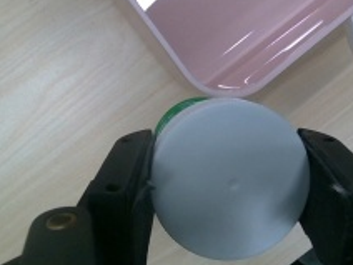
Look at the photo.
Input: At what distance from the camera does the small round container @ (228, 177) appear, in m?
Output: around 0.090 m
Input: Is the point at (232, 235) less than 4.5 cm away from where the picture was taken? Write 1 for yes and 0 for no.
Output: 0
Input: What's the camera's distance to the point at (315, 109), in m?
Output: around 0.302 m
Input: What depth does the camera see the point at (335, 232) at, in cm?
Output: around 7.7 cm
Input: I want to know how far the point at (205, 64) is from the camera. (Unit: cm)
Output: around 28.9 cm
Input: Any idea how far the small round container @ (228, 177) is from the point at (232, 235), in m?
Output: around 0.015 m
